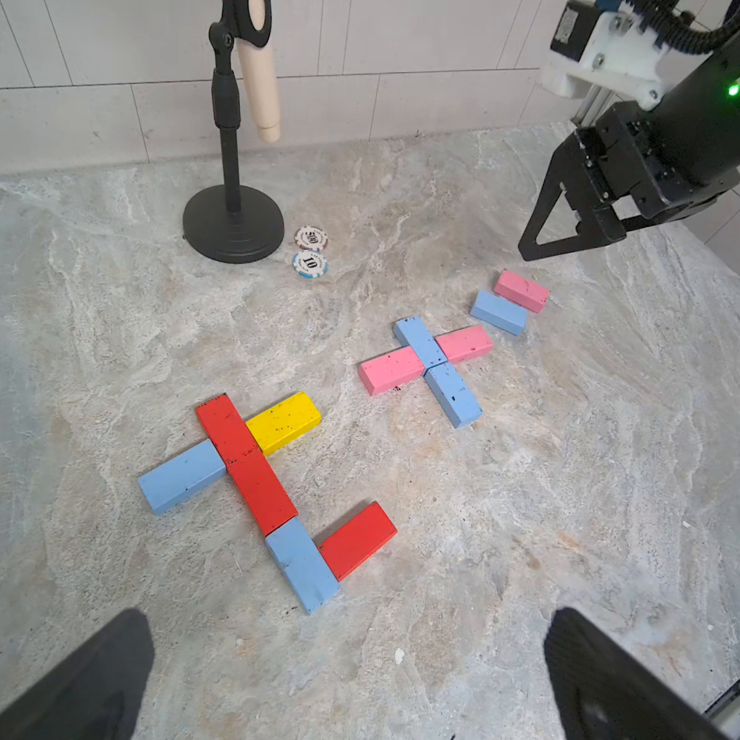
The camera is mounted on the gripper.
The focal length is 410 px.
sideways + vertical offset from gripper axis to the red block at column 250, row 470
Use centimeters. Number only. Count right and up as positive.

(-8.1, -12.1)

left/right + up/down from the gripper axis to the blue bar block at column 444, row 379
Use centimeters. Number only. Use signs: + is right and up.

(9.3, -9.5)

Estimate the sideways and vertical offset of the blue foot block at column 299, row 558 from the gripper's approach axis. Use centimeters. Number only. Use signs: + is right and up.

(-3.8, -15.9)

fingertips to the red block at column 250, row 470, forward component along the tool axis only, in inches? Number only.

8.2

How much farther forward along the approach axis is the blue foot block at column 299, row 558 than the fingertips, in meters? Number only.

0.159

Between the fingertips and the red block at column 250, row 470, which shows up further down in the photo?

the fingertips

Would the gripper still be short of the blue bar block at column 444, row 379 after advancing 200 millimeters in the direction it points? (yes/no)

yes

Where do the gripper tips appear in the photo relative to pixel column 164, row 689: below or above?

above

